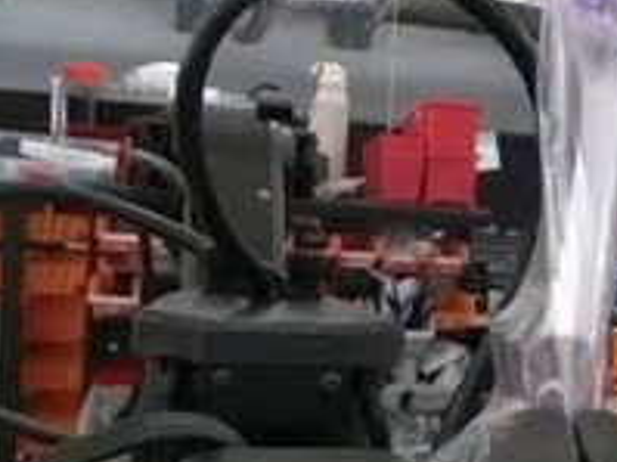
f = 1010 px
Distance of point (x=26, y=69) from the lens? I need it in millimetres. 5497mm
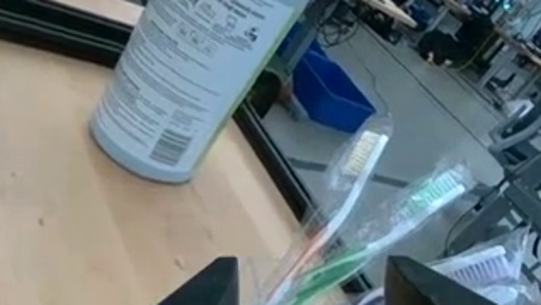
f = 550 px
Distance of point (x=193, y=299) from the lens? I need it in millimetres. 83mm
